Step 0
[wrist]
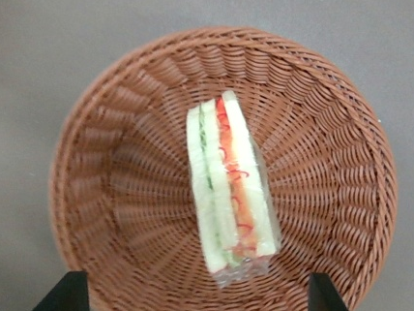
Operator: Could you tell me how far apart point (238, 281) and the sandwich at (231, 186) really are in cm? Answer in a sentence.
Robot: My estimate is 14.1 cm.
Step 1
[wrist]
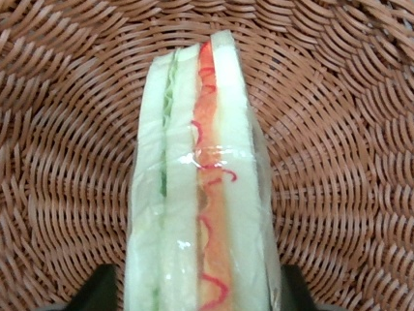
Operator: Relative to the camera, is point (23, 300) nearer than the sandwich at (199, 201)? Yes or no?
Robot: no
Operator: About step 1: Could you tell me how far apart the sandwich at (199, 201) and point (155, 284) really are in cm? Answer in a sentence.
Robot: That's roughly 3.1 cm.
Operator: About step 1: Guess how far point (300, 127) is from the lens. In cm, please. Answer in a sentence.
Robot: The depth is 21.6 cm.
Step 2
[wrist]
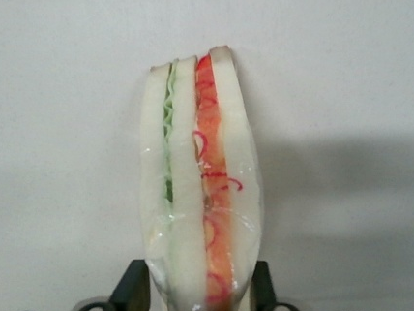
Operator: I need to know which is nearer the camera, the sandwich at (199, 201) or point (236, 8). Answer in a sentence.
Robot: I'd say the sandwich at (199, 201).
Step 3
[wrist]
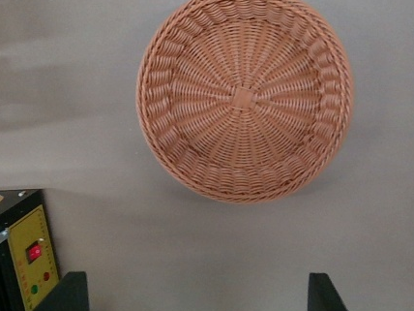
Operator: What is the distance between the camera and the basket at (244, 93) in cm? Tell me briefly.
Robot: Depth: 54.5 cm.
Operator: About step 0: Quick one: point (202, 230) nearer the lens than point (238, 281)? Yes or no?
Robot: yes
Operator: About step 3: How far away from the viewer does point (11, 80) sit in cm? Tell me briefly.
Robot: 60.1 cm, roughly.
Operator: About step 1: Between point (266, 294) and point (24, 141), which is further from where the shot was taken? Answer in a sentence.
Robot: I'd go with point (24, 141).
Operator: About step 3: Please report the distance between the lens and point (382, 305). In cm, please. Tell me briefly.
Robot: Approximately 62.0 cm.
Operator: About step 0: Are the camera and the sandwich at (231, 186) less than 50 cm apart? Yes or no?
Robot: yes
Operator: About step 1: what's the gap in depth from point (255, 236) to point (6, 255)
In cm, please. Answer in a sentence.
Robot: My estimate is 10.7 cm.
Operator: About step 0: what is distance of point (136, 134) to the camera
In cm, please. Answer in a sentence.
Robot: Point (136, 134) sits about 35.6 cm away.
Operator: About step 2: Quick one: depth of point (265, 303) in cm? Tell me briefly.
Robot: Close to 11.9 cm.
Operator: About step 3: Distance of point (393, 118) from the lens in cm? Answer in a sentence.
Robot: Its depth is about 53.9 cm.
